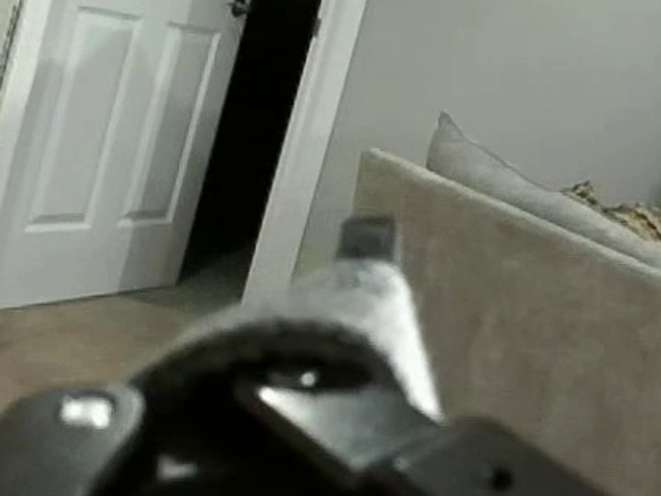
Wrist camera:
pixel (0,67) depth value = 9 feet
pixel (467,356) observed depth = 6 feet
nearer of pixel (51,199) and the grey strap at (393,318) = The grey strap at (393,318)
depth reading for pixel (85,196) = 11 feet
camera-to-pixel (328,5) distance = 11 feet
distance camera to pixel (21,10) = 9 feet
